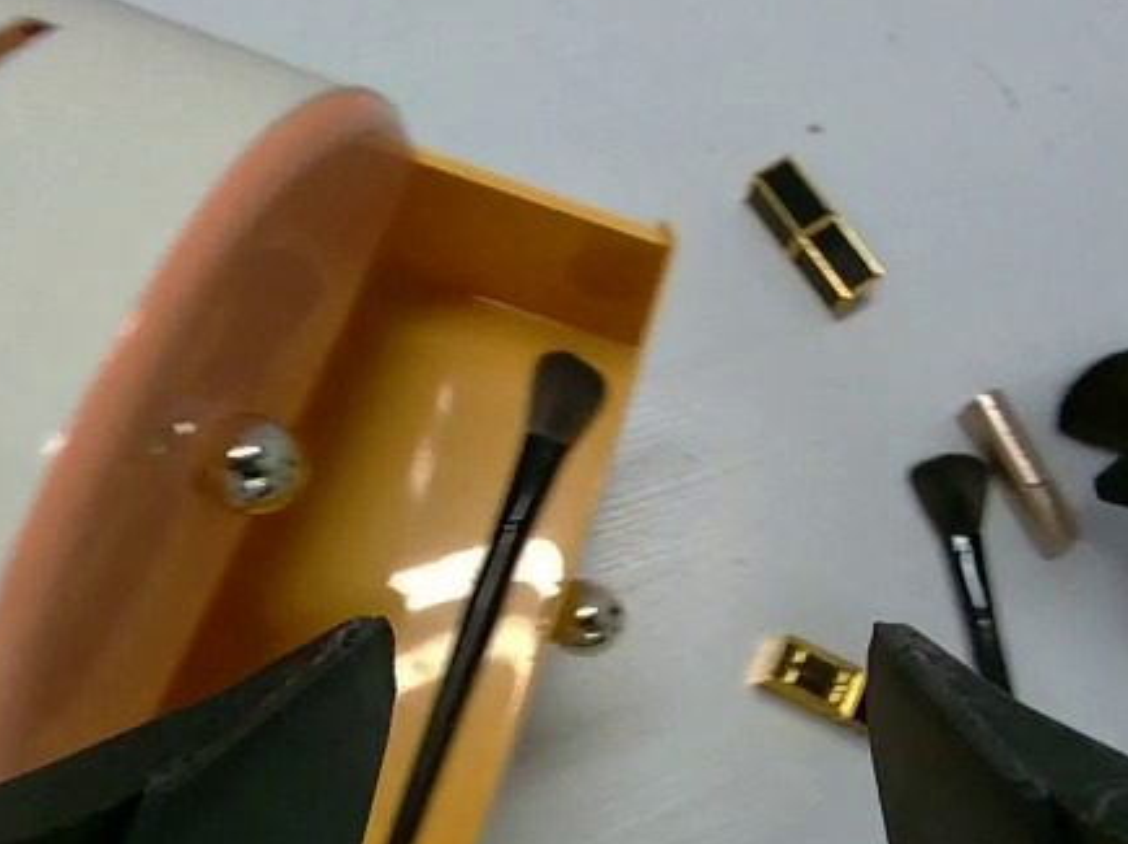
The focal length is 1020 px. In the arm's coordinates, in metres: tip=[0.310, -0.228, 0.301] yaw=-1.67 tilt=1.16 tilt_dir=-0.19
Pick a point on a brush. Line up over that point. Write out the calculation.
Brush: at (567, 390)
Where the gripper would land: (514, 749)
Offset right in the picture ≈ 0.007 m
Offset up in the picture ≈ 0.111 m
Picture right, in the arm's axes = (cos(yaw), sin(yaw)) = (cos(-1.67), sin(-1.67)) = (-0.099, -0.995)
Picture up, in the arm's axes = (-sin(yaw), cos(yaw)) = (0.995, -0.099)
Move = offset right · picture right + offset up · picture up = 0.007 · (-0.099, -0.995) + 0.111 · (0.995, -0.099) = (0.110, -0.018) m
New position = tip + move = (0.310, -0.228) + (0.110, -0.018) = (0.420, -0.246) m
Length of the move = √(0.110² + (-0.018)²) = 0.111 m
Already lined up (within 0.02 m)? 0.111 ≥ 0.02, so no
